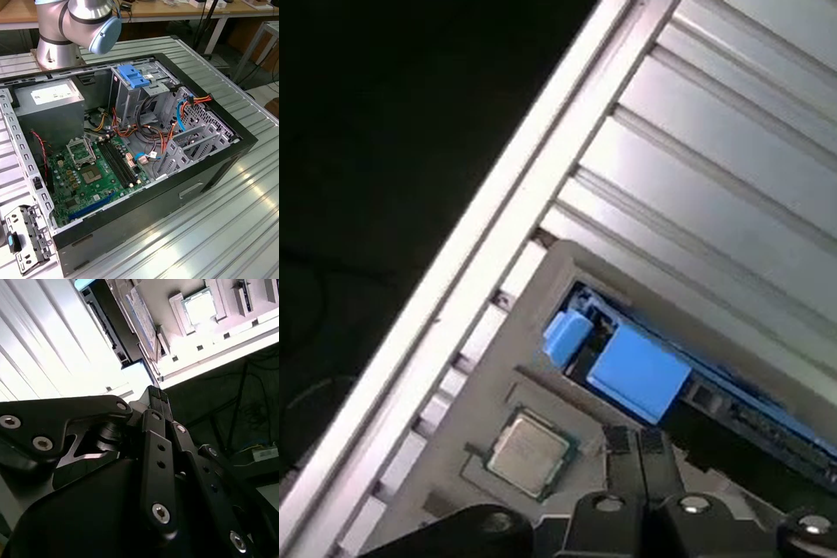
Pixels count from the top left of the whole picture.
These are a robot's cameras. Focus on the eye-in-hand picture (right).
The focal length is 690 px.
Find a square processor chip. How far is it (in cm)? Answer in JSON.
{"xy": [526, 452], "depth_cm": 34.4}
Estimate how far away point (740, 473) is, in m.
0.213
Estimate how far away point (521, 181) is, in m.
0.375
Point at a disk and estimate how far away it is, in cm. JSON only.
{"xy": [645, 378], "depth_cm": 21.1}
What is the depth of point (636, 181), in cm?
37.4
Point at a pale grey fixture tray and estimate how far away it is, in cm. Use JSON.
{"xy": [479, 385], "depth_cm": 35.8}
